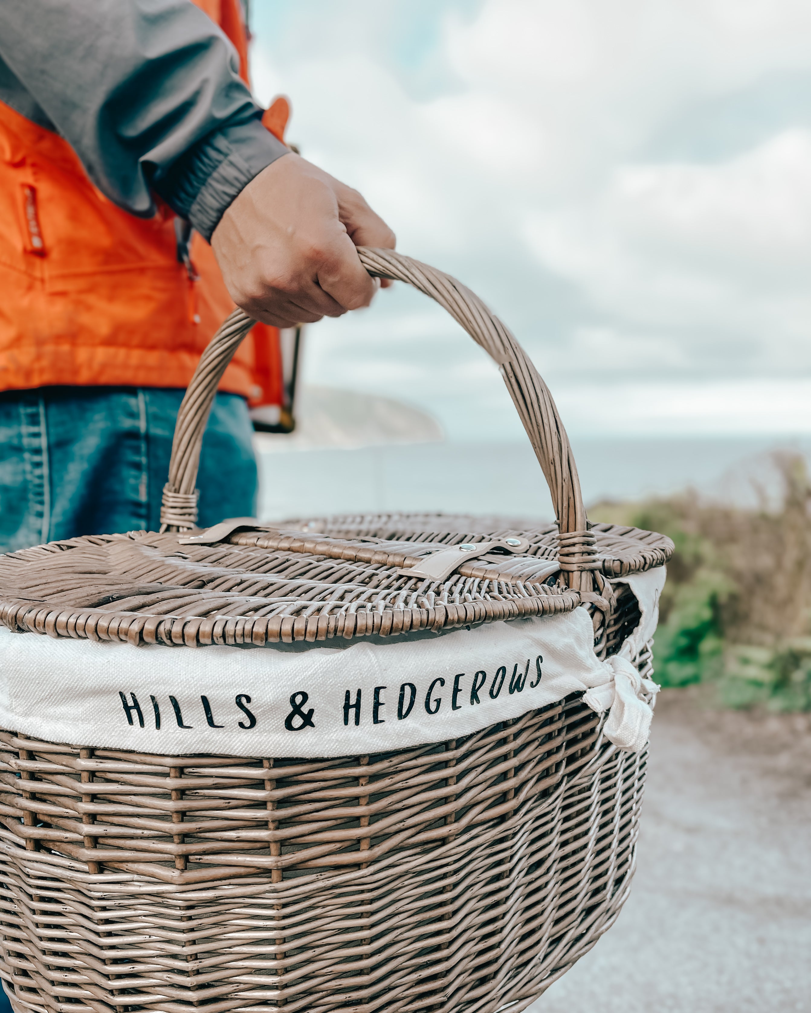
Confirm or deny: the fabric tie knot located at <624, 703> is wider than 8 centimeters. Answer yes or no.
no
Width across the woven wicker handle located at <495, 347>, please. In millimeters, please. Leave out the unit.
223
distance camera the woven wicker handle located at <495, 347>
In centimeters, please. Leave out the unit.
69.5
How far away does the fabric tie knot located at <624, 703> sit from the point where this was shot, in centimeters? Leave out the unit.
69.4
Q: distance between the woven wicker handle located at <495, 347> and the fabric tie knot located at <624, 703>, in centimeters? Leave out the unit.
22.5
